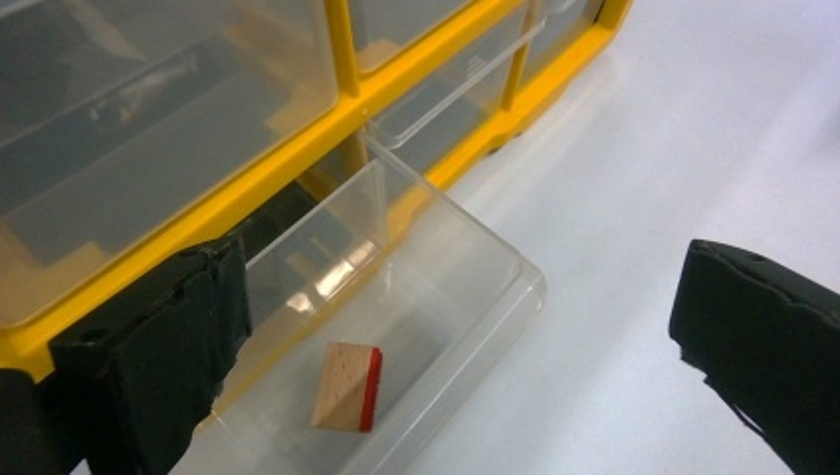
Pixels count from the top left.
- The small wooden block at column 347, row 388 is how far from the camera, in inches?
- 7.1 in
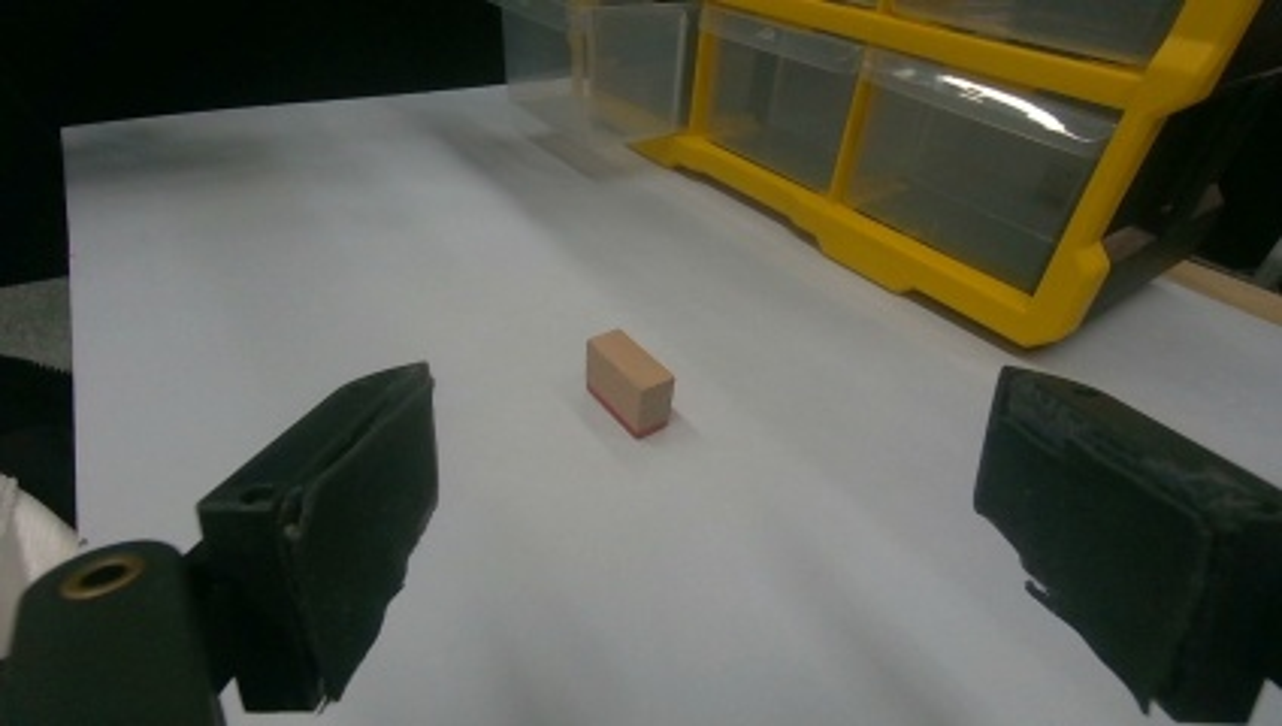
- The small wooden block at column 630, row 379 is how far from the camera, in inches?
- 9.0 in
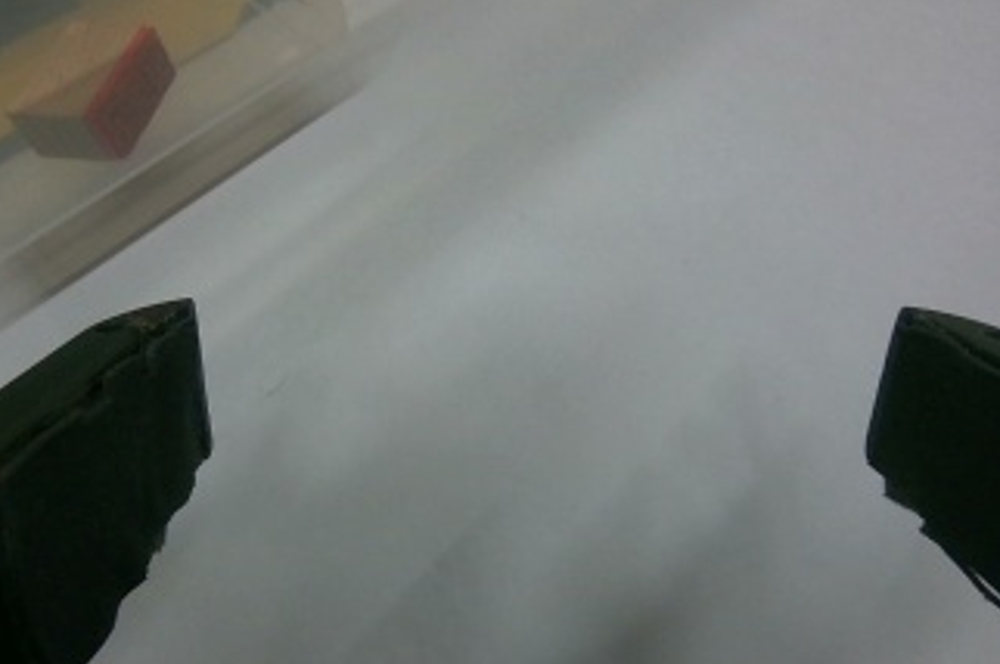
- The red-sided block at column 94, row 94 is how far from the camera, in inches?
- 5.9 in
